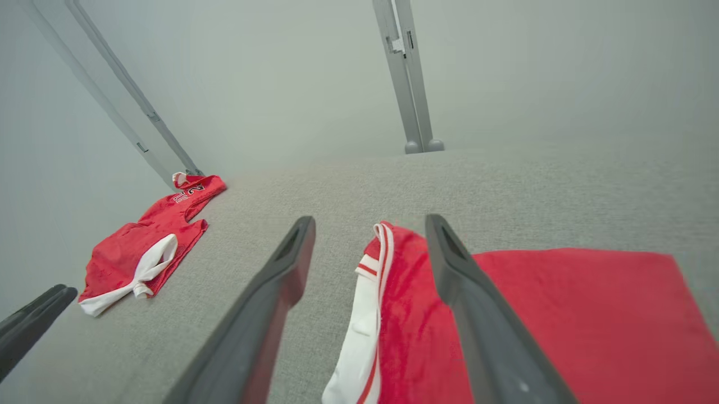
Between the spot at (x=578, y=90) and the garment at (x=562, y=313), how far is it?
Answer:
57.0 cm
Camera distance of the garment at (x=562, y=313)?
Answer:
17.4 cm
Please report the distance between the lens and the spot at (x=564, y=318).
Answer:
17.1 cm
Checking: how far is the spot at (x=127, y=91) from the spot at (x=622, y=150)?
Answer:
150.3 cm
Which has the larger distance to the camera, the spot at (x=578, y=90) or the spot at (x=242, y=321)?
Answer:
the spot at (x=578, y=90)
Compared with the spot at (x=450, y=99), is the spot at (x=622, y=150) closer to the camera? Reply YES or NO.
Answer:
YES
Which has more distance from the camera: the spot at (x=122, y=299) or the spot at (x=127, y=91)?
Answer:
the spot at (x=127, y=91)
